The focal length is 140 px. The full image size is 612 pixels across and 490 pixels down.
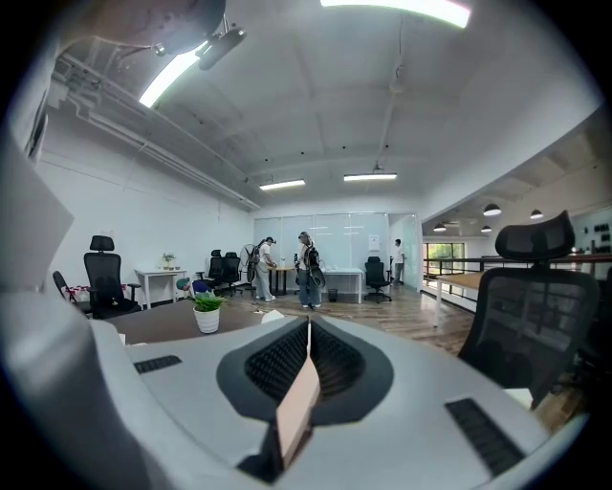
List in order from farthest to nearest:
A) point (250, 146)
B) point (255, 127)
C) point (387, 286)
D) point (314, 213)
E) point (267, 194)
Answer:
point (267, 194) → point (314, 213) → point (387, 286) → point (250, 146) → point (255, 127)

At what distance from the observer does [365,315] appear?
93.38 inches

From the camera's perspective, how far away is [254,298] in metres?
3.333

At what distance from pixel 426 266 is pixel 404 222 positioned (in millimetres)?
1697

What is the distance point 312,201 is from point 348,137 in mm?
2105

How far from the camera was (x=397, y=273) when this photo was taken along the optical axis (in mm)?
4423

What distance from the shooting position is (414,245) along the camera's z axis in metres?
3.725

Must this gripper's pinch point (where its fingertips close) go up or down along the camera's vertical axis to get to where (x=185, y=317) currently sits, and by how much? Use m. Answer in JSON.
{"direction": "down", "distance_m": 0.305}

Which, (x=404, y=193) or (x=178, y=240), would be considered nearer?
(x=178, y=240)

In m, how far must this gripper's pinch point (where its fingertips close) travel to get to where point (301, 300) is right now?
3.020

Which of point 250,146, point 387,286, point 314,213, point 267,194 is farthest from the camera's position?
point 267,194

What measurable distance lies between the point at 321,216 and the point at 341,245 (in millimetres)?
1045

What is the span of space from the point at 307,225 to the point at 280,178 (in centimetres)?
178.5

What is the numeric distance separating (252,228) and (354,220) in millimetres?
3490

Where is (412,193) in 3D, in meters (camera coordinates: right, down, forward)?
(3.066, -1.533, 3.636)

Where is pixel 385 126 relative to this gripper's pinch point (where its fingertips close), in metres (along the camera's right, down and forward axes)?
(1.528, -2.419, 2.095)

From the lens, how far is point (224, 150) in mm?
3030

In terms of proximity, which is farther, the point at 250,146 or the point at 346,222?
the point at 346,222

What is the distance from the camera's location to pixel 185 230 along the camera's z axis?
2705 mm

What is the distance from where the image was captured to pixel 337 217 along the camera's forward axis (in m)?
4.123

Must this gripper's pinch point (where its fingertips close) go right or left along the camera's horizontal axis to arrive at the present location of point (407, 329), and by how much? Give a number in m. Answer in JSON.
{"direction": "right", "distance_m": 1.443}

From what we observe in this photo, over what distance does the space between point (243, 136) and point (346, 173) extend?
2954 millimetres

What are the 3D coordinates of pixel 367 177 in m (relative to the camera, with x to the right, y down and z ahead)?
(1.275, -1.488, 2.878)

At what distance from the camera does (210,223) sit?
11.171 ft

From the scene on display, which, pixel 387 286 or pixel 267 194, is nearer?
pixel 387 286

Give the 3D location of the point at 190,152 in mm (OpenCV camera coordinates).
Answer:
(-2839, -2214, 2511)

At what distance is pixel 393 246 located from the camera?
14.208ft
